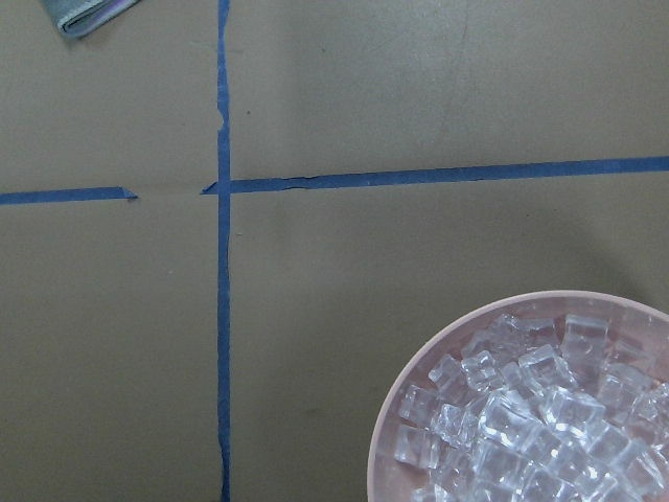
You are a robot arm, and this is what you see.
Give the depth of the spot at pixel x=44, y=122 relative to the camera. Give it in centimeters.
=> Estimated at 40.8 centimeters.
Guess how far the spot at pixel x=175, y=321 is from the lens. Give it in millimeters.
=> 381 millimeters from the camera.
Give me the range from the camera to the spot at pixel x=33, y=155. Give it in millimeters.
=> Approximately 408 millimeters.
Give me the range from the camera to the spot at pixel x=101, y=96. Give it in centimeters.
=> Its depth is about 40.1 centimeters.
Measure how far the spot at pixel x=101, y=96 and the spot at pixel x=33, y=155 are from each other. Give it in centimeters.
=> Somewhere around 7.8 centimeters.
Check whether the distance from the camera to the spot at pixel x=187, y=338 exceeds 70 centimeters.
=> No.
